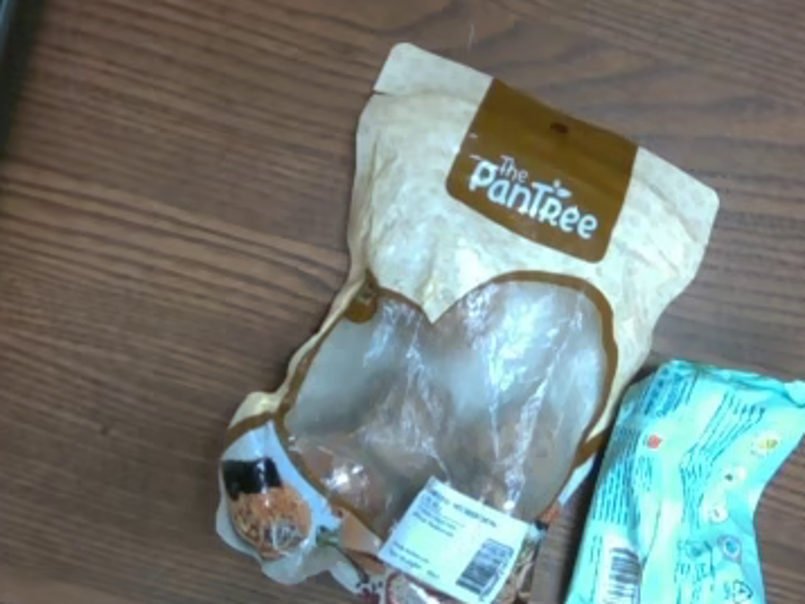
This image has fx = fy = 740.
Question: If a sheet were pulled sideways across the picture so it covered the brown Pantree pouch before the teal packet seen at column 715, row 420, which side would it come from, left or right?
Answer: left

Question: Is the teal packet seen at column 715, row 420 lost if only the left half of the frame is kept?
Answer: yes

